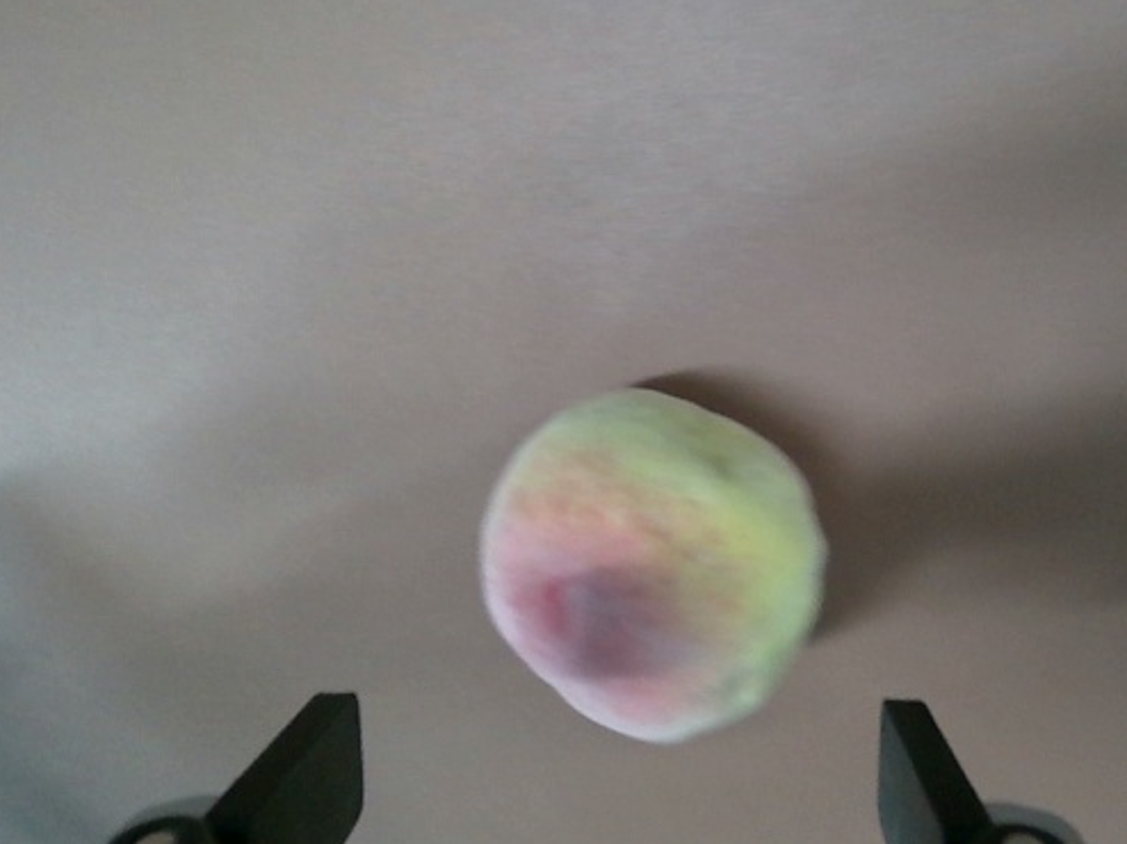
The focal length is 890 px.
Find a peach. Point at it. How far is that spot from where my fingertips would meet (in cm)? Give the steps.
Where the fingertips would meet: at (627, 719), depth ≈ 16.4 cm
Peach: at (651, 537), depth ≈ 17.7 cm
Forward = object depth - fingertip depth = 17.7 - 16.4 = 1.3 cm
Right of the fingertips ≈ 0.4 cm
Down from the fingertips ≈ -3.2 cm
Straight-line distance = √(forward² + right² + down²) = √(1.3² + 0.4² + (-3.2)²) = 3.5 cm
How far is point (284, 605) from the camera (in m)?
0.302
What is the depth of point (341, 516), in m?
0.281
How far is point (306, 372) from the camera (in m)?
0.269
